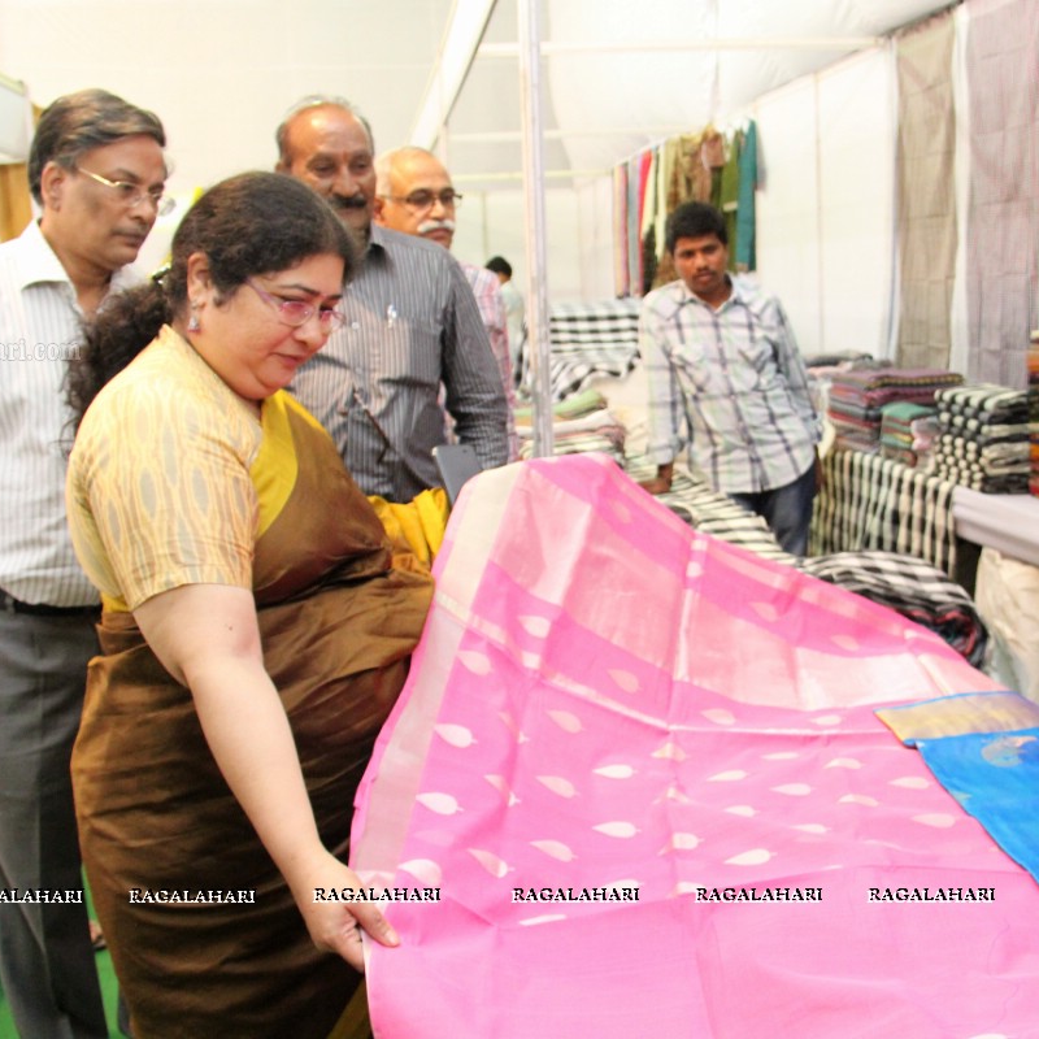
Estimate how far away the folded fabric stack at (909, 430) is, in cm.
448.0
